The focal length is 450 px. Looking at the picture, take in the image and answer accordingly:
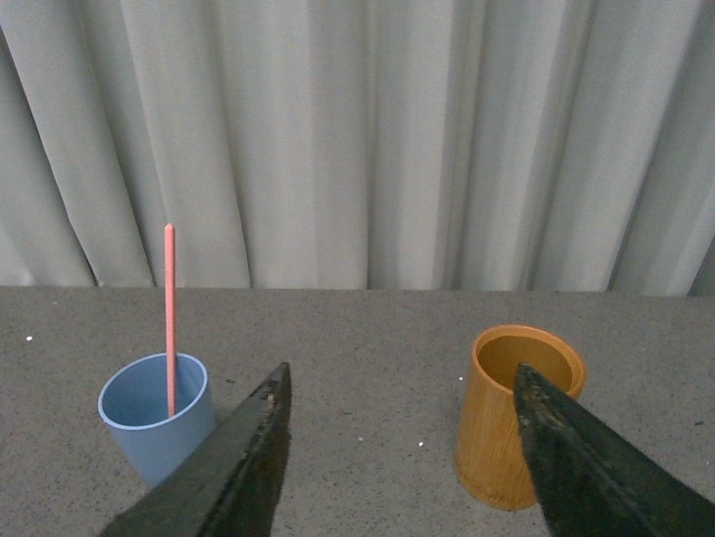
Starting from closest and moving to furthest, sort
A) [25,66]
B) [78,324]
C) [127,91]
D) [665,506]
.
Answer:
[665,506] → [25,66] → [127,91] → [78,324]

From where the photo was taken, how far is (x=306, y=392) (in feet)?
1.56

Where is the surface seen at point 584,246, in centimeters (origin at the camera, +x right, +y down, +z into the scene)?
(32.2, -3.8, 62.8)

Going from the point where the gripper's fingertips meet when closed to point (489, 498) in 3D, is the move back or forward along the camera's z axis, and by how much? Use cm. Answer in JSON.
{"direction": "forward", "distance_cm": 26.0}

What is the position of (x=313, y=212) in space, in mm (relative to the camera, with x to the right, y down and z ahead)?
(-58, -80, 581)

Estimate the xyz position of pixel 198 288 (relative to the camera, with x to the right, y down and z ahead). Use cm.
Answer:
(-23.2, 2.1, 64.7)

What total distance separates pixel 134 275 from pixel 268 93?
331 mm

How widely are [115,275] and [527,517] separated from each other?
1.964 ft

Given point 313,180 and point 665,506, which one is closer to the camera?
point 665,506

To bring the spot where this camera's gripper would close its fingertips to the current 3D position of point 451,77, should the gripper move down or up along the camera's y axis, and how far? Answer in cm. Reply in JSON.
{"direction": "up", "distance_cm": 24.5}

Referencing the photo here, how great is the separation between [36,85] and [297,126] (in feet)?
0.95

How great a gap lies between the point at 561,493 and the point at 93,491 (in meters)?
0.42

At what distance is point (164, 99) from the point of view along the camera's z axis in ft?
1.64

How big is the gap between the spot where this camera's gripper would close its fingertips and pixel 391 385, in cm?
39.6

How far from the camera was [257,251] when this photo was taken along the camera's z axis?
64.2cm

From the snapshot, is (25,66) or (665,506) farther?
(25,66)

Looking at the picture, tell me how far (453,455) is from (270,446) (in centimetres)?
35.7

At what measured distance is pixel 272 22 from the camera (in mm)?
478

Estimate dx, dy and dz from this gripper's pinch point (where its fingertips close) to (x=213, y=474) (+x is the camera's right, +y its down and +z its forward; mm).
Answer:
(-29, 8, -34)

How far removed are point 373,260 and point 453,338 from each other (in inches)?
6.92

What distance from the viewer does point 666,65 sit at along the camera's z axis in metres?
0.49

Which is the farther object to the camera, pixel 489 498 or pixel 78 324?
pixel 78 324

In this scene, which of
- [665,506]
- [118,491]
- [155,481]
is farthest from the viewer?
[118,491]

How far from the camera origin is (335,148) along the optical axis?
53.9cm

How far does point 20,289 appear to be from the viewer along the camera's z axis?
648 millimetres

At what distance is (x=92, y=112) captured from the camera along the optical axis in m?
0.52

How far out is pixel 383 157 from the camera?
0.59 metres
